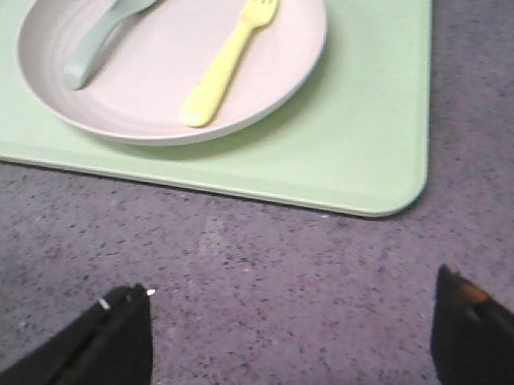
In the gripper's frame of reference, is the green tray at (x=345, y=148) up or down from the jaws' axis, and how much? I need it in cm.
Go 2.8 cm down.
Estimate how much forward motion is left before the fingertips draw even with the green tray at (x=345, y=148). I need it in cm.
Around 22.8 cm to go.
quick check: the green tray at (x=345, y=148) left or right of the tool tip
I'm going with right.
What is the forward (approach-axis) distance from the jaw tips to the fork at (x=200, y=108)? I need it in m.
0.253 m or so.
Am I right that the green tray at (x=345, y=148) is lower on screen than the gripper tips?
No.
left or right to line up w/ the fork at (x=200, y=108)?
Looks like left.
